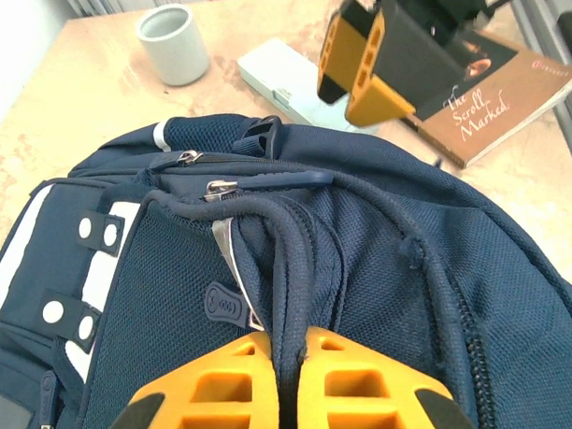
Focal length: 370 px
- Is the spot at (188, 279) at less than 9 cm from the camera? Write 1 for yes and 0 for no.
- 0
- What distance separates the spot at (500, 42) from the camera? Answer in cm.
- 42.2 cm.
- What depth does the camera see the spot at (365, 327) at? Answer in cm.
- 11.0 cm.
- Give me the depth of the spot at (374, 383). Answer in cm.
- 6.8 cm.
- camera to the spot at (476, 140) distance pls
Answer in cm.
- 36.1 cm.
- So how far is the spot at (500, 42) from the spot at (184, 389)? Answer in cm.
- 50.1 cm.
